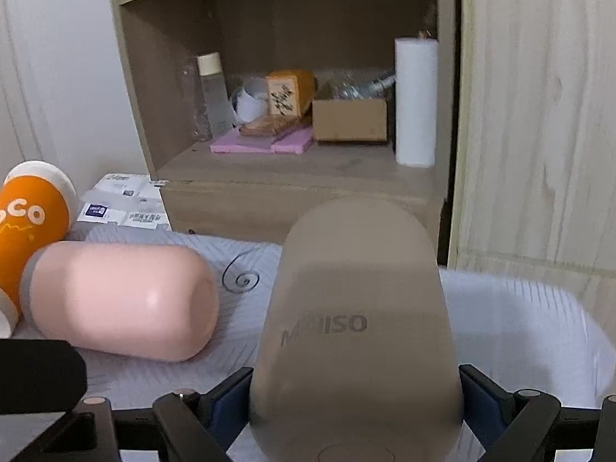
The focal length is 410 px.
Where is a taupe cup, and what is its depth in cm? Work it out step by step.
Position in the image: (354, 335)
Edges: (259, 344), (454, 344)
Span in the image = 454 - 259 = 195 px
Actual span: about 5.9 cm
Depth = focal length * actual span / span in the image = 410 * 5.9 / 195 = 12.4 cm
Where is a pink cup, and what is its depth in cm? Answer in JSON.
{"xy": [122, 308], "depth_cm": 17.7}
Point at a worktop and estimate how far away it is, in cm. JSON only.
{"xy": [526, 308], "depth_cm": 22.8}
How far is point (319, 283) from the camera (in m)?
0.126
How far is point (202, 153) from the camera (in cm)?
65.9
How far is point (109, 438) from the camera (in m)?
0.069
